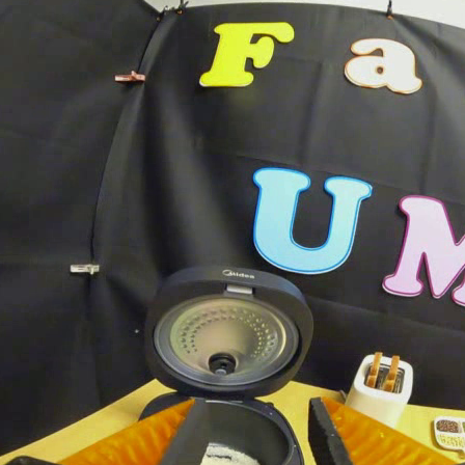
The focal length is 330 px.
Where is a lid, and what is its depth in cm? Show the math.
Pixel: (226, 315)
Endpoints: (146, 326), (309, 340)
Size in the image = √((309 - 146)² + (340 - 326)²) = 164 px
True size ≈ 22.4 cm
Distance from the camera = focal length × true size / size in the image = 330 × 22.4 / 164 = 45.1 cm
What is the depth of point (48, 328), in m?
0.817
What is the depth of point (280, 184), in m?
0.921
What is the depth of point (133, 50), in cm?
92.7
